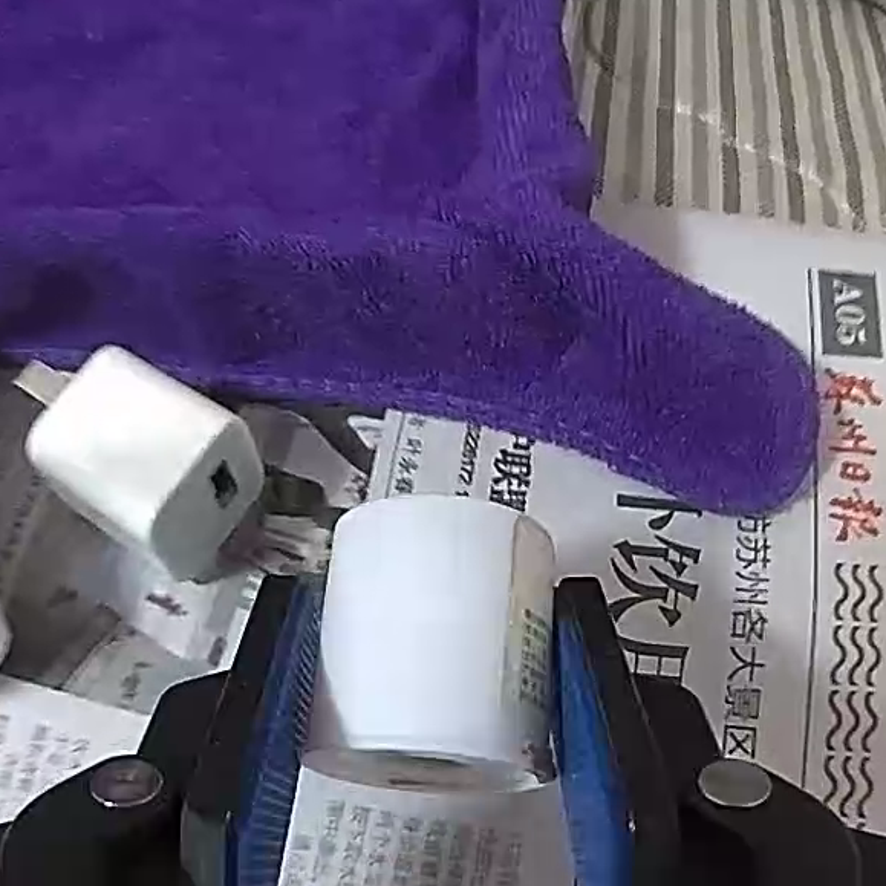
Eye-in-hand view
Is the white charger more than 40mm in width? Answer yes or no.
no
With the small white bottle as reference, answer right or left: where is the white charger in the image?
left
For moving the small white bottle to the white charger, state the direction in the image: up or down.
up
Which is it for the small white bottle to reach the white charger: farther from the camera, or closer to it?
farther
